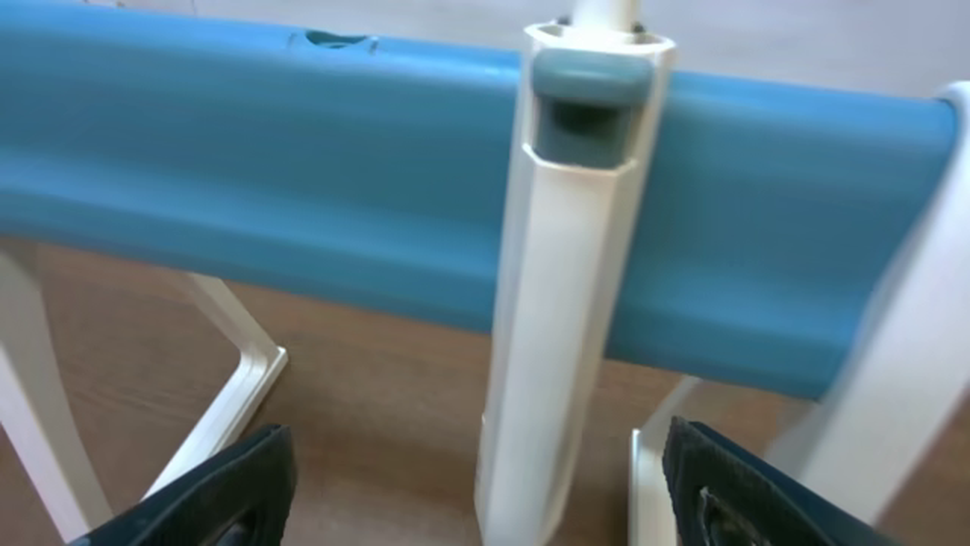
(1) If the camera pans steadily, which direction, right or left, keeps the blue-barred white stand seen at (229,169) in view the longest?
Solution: left
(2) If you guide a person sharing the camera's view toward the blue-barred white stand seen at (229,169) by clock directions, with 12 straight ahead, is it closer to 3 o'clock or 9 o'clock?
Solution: 9 o'clock
